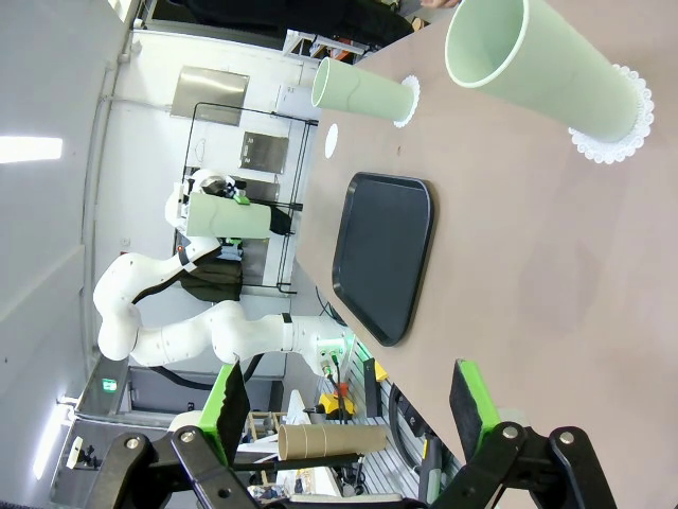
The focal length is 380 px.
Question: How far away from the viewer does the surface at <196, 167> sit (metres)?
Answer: 3.925

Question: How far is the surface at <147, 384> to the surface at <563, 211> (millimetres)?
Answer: 5337

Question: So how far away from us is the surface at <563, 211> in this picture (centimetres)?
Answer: 31.8

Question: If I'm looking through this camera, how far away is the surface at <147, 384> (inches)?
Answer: 179.7

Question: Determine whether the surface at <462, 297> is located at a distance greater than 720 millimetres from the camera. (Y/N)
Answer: N

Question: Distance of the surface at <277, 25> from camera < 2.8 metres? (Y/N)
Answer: Y

